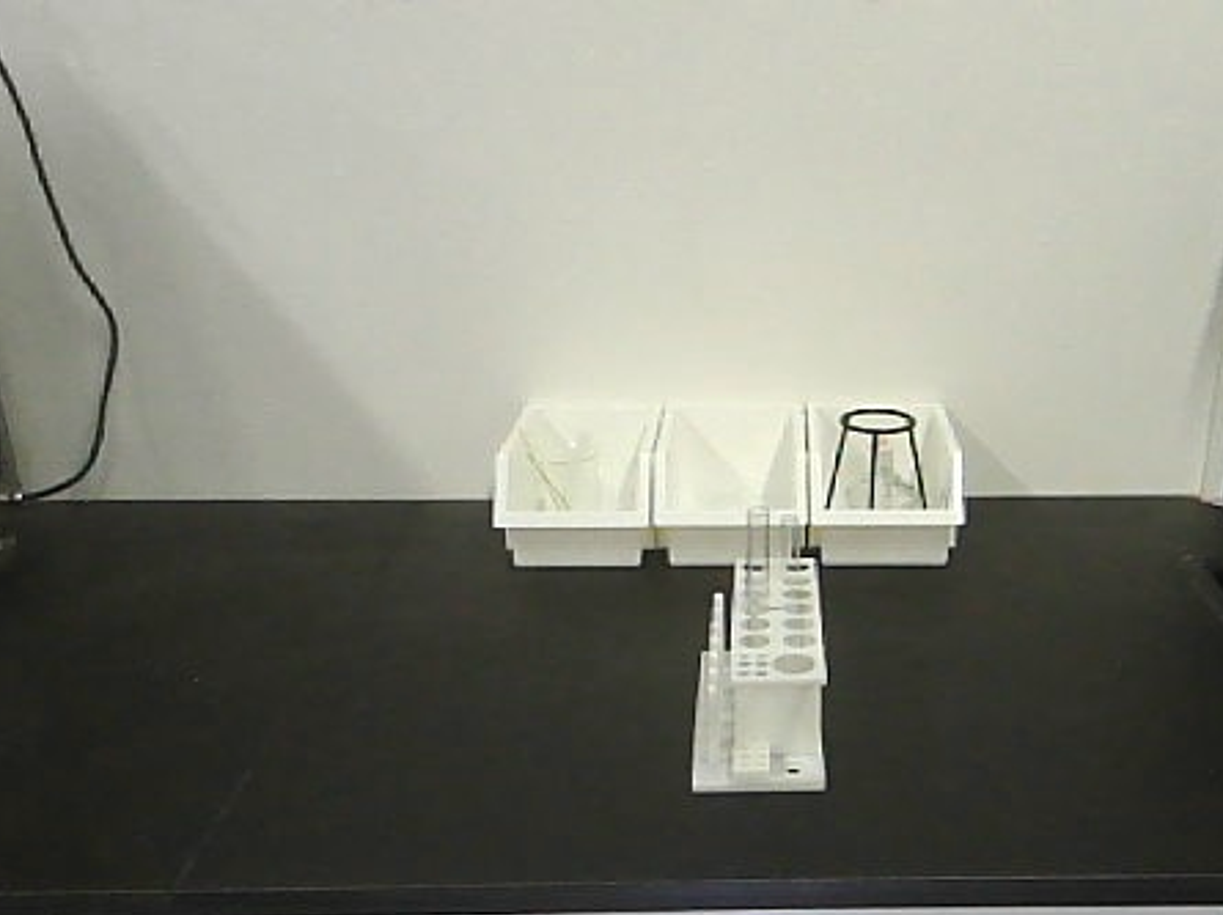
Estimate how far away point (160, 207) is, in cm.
143.3
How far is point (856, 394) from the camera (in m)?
1.513
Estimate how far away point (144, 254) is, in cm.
145.2
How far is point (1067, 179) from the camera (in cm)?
143.8
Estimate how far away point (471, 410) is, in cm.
152.6
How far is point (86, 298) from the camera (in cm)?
147.7
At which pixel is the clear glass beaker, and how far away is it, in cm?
(570, 462), 151.7 cm
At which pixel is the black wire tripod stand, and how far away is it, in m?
(869, 421), 1.512 m
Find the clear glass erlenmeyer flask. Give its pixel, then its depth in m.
(875, 471), 1.450 m
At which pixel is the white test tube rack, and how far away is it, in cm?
(757, 688), 97.6 cm
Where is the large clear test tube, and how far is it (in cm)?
(759, 578), 106.4 cm
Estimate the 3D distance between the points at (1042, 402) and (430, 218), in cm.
69.9
